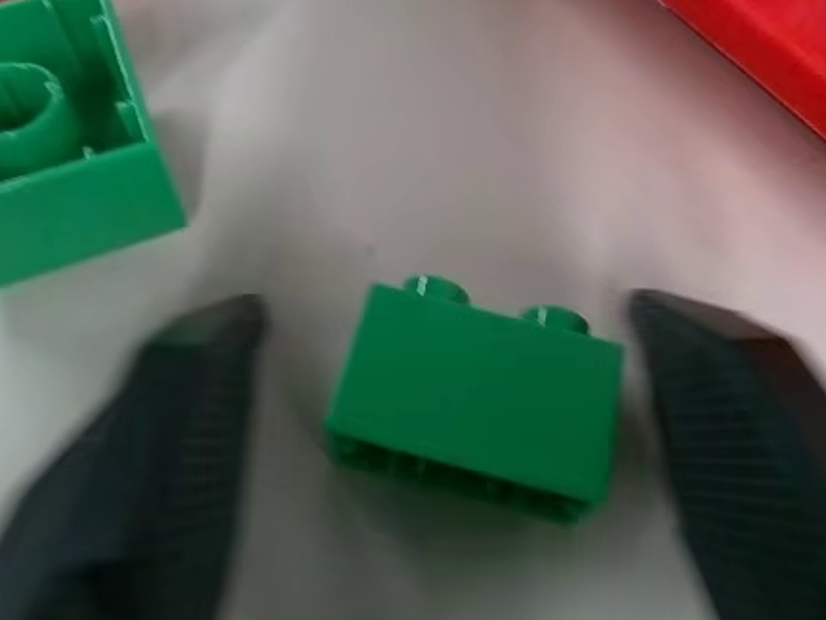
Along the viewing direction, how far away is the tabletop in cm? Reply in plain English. 12.2 centimetres.
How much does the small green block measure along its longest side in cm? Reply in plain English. Probably 3.2 centimetres.
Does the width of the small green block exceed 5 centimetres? no
